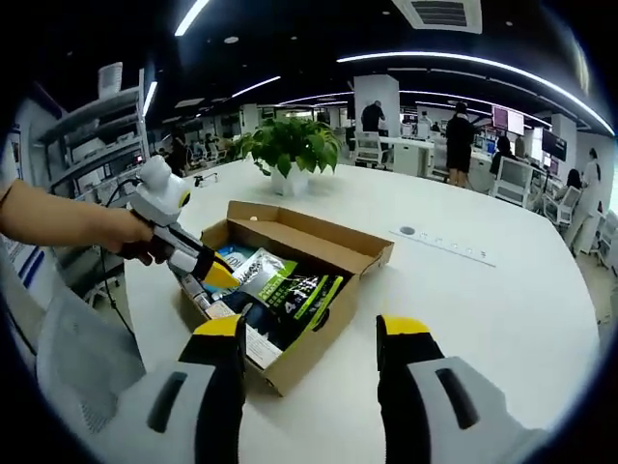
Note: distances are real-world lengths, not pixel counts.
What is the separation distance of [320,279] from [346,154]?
465.9 centimetres

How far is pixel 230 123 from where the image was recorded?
18.489 ft

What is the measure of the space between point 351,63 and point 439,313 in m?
5.50

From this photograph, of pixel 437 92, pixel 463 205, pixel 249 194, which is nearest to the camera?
pixel 463 205

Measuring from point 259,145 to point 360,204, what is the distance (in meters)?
0.39

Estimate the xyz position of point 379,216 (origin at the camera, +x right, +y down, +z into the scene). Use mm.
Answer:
(200, -37, 555)

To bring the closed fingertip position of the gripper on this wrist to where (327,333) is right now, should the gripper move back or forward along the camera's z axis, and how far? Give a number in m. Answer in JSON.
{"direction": "forward", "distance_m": 0.081}

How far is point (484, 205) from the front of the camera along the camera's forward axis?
1.917ft

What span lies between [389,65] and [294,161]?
17.048 feet

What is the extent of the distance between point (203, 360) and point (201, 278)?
0.651 ft

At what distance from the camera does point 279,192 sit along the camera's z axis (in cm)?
77.5

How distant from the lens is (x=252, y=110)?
554.0 cm

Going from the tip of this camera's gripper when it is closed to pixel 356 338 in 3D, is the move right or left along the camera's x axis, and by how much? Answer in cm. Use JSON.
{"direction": "right", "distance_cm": 5.2}

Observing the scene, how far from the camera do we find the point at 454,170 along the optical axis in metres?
2.08

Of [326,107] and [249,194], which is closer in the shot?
[249,194]

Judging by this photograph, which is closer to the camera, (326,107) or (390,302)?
(390,302)

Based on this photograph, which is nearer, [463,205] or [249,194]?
[463,205]

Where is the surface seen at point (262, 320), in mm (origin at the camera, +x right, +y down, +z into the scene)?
(-58, 112, 226)

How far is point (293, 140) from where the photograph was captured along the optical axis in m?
0.62

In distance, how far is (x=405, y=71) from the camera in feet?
11.85

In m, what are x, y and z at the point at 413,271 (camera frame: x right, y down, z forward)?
(0.198, 0.080, 0.345)

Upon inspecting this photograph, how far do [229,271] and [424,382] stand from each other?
0.944 feet

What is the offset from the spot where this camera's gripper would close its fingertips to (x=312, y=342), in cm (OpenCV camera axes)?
(-0.9, 5.8, 5.3)

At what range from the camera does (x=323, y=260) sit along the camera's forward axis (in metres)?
0.26

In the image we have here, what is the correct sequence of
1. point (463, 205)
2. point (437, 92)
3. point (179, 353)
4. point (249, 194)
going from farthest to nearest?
point (437, 92), point (249, 194), point (463, 205), point (179, 353)

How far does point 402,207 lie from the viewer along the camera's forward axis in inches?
23.50

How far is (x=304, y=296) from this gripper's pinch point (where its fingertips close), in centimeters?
12.1
